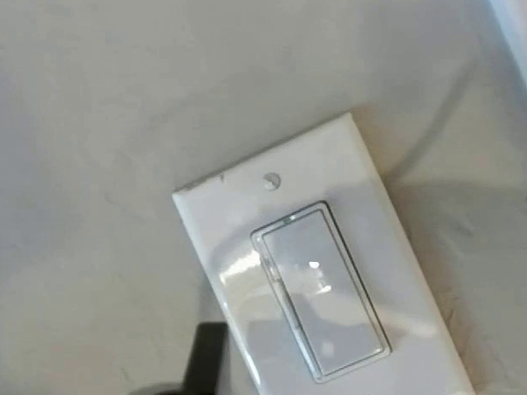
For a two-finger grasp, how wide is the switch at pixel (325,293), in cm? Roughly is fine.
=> approx. 3 cm
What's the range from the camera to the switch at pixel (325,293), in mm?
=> approx. 245 mm
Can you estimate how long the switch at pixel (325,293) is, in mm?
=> approx. 65 mm
